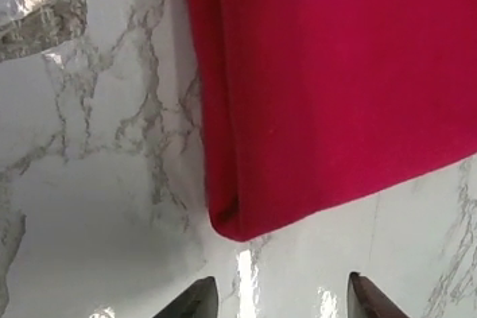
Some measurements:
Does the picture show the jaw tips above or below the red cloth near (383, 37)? Below
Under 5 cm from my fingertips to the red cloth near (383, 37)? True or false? False
